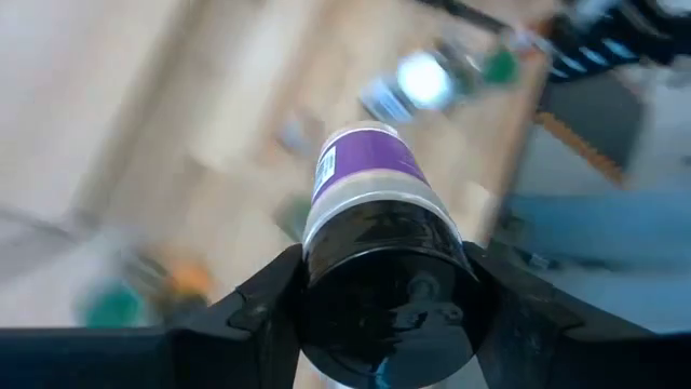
- closest between the spice jar @ (371, 177) and pixel (104, 55): The spice jar @ (371, 177)
- closest between pixel (159, 182) and pixel (515, 295): Pixel (515, 295)
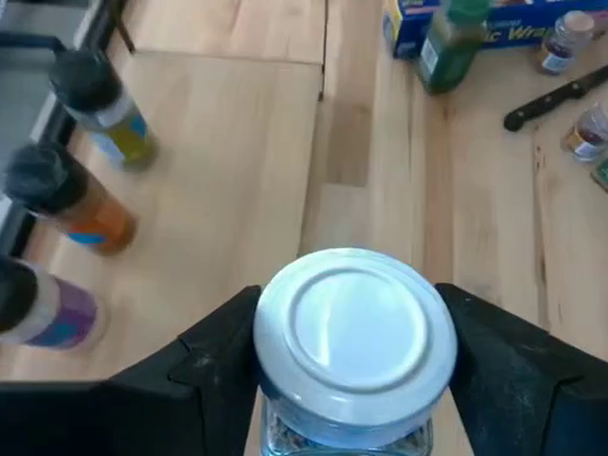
- closest between pixel (308, 241) and the white-capped spice jar @ (352, 336): The white-capped spice jar @ (352, 336)
- closest between pixel (71, 128) and pixel (568, 366): Pixel (568, 366)
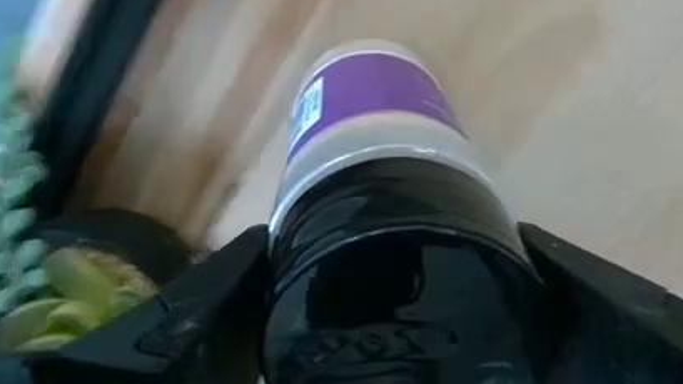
- closest between pixel (678, 80) and pixel (321, 316): Pixel (321, 316)
